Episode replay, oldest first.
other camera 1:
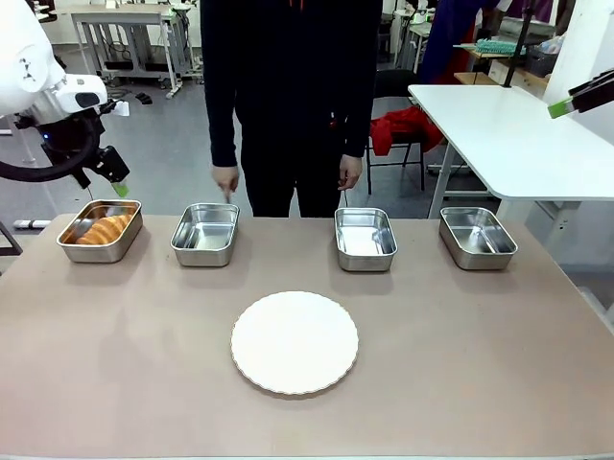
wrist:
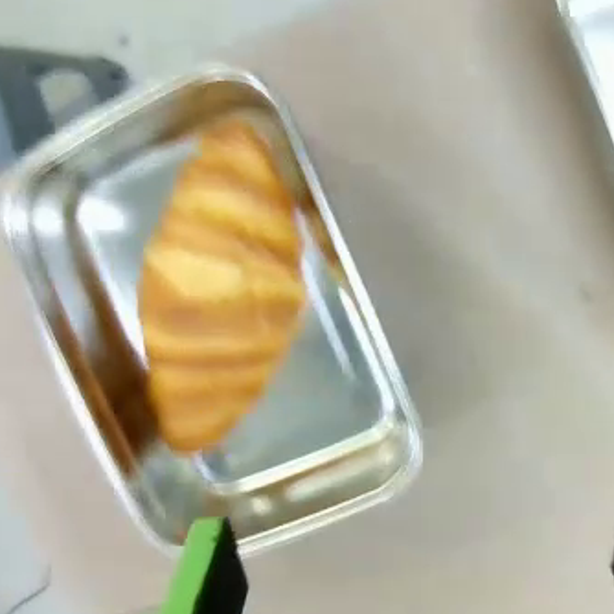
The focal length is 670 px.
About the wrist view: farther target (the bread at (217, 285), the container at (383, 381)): The container
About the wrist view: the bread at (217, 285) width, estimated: 6.9 cm
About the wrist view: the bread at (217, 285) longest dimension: 13.9 cm
